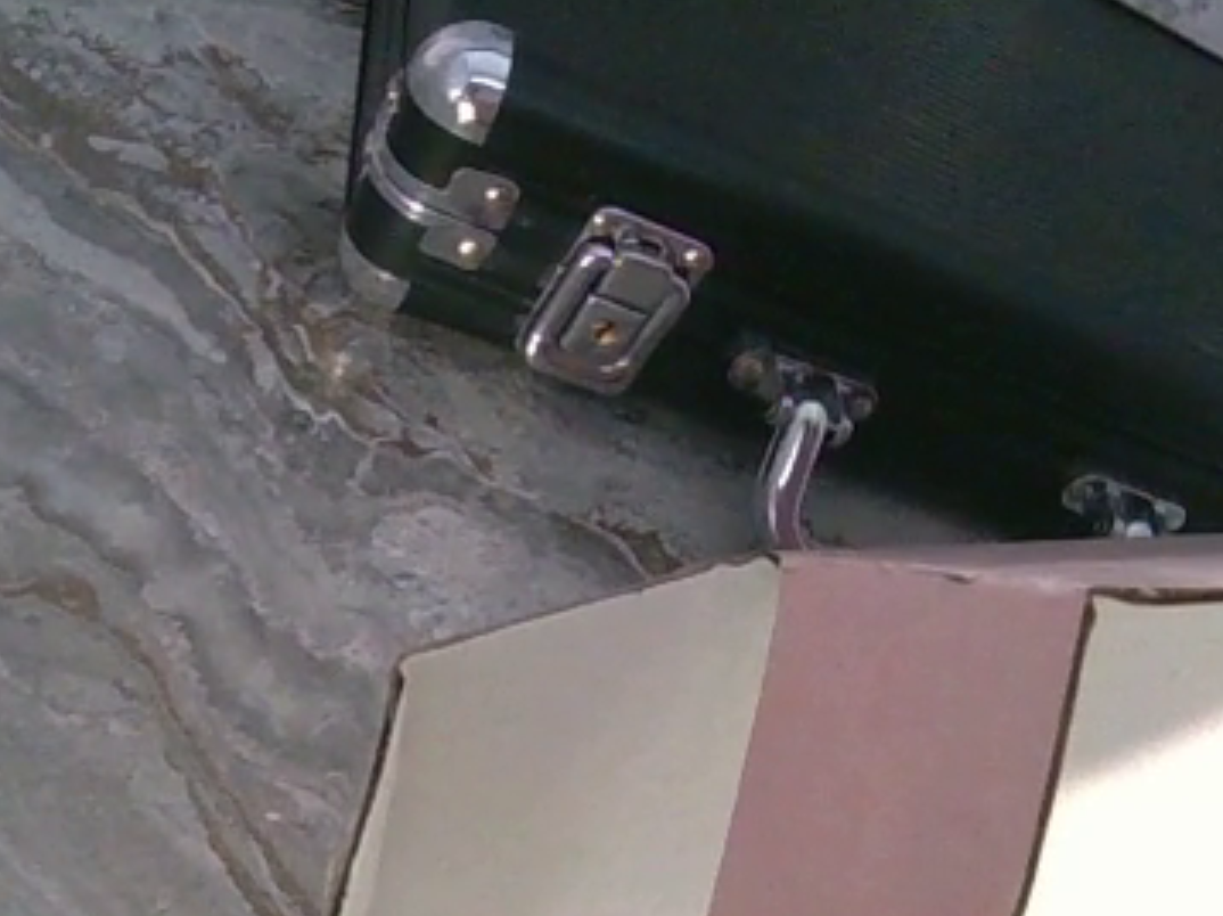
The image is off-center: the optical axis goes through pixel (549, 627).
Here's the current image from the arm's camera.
Q: In the camera's frame, with x right, y down, z forward, what is the (x, y, z) position of the bare metal latch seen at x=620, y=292 in mm?
A: (14, -66, 265)
